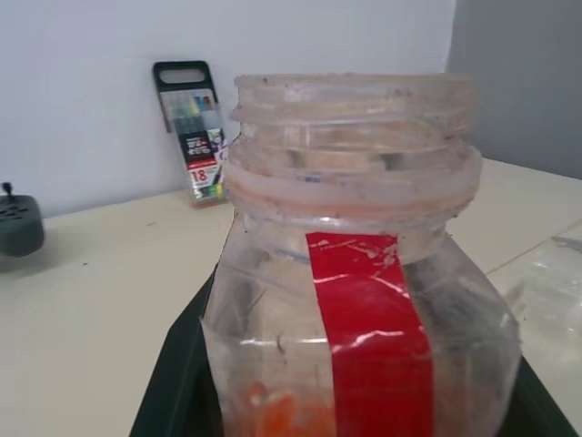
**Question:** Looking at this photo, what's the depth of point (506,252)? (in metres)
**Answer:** About 0.370 m from the camera.

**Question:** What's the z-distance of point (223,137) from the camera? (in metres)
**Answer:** Point (223,137) sits about 0.504 m away.

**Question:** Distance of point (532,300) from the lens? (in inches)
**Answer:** Approximately 11.7 in.

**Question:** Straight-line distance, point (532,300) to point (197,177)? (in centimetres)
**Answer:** Roughly 39.1 cm in a straight line.

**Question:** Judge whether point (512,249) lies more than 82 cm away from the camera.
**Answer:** No

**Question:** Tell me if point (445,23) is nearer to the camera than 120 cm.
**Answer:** Yes

